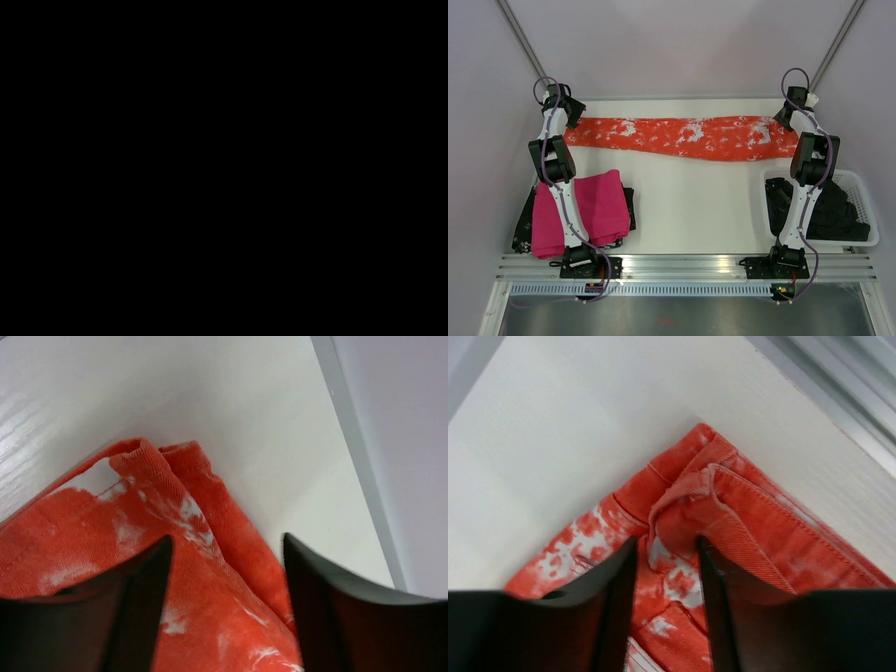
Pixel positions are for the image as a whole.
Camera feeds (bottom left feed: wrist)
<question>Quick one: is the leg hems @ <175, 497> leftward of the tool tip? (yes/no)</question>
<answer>yes</answer>
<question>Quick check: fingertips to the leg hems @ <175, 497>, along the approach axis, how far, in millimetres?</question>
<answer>13 millimetres from the fingertips.</answer>
